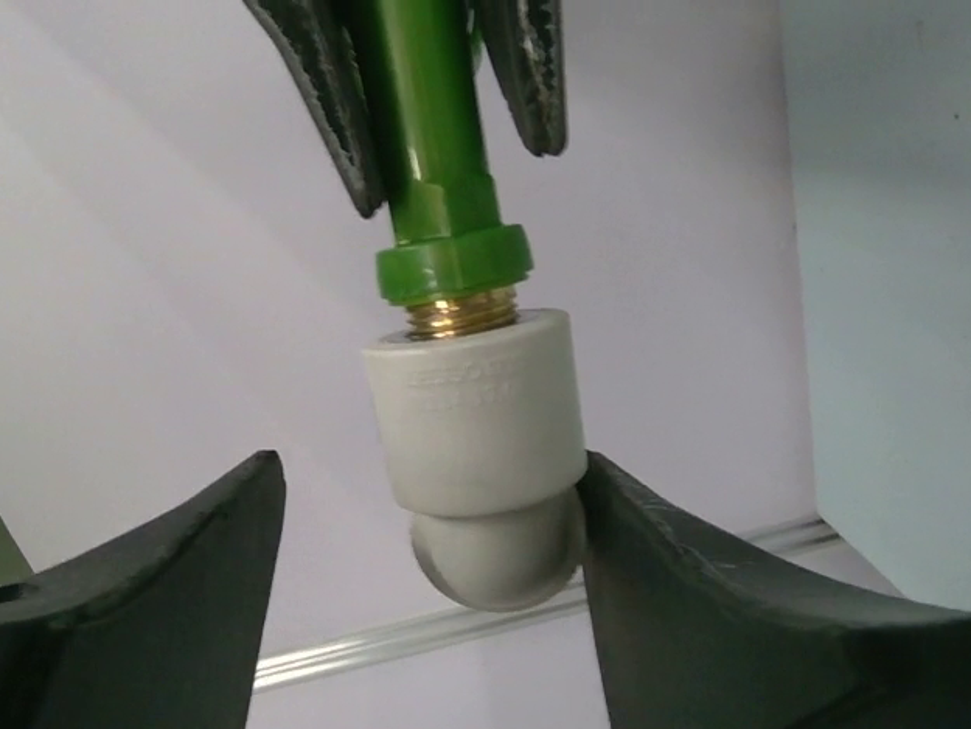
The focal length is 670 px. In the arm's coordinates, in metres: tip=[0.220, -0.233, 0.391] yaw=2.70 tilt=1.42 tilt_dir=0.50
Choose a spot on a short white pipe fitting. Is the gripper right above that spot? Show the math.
Short white pipe fitting: pixel (476, 395)
Going straight down, the gripper lands: right of the image
Offset right in the image ≈ -0.022 m
Offset up in the image ≈ 0.038 m
Image right, in the arm's axes = (cos(yaw), sin(yaw)) = (cos(2.70), sin(2.70)) = (-0.904, 0.427)
Image up, in the arm's axes = (-sin(yaw), cos(yaw)) = (-0.427, -0.904)
Move = offset right · image right + offset up · image up = -0.022 · (-0.904, 0.427) + 0.038 · (-0.427, -0.904) = (0.004, -0.044) m
Target = tip + move = (0.220, -0.233) + (0.004, -0.044) = (0.224, -0.277) m
Distance to move = √(0.004² + (-0.044)²) = 0.044 m
Lined up (within 0.02 m)? 0.044 ≥ 0.02, so no
